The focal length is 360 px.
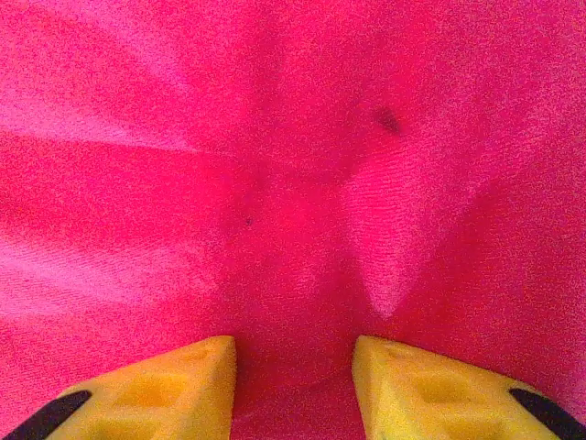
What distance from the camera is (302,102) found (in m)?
0.07

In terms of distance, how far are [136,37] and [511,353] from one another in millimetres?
106

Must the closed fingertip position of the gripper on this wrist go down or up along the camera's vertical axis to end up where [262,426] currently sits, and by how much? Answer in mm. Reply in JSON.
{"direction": "down", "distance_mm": 21}

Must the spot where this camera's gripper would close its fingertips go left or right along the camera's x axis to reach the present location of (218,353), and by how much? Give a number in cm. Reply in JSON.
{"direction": "left", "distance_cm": 1.8}

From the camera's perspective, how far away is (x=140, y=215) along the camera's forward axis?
8.8 centimetres

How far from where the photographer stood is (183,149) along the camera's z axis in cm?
8.4

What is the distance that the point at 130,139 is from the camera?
0.09 metres

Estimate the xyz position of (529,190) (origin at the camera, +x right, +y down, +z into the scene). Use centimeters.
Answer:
(4.6, -0.5, 7.0)

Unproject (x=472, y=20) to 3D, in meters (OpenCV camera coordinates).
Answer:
(0.033, -0.037, 0.067)

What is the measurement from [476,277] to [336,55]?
0.06 meters

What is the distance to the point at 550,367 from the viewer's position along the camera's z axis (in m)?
0.07

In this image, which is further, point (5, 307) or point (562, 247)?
point (5, 307)

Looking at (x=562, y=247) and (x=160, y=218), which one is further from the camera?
(x=160, y=218)

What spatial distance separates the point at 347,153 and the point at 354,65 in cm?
1.8

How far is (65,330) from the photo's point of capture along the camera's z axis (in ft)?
0.30

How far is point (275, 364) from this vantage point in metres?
0.09

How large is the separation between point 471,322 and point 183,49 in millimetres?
87

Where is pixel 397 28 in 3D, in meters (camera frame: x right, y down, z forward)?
(0.020, -0.037, 0.070)

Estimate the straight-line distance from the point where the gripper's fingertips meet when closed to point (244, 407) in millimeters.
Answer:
22

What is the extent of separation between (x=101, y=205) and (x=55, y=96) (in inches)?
1.10

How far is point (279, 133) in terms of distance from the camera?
0.08 m

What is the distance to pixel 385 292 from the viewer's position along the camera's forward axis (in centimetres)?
8.1

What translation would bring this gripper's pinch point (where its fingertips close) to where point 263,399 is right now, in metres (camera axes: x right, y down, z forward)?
(-0.009, 0.013, 0.001)
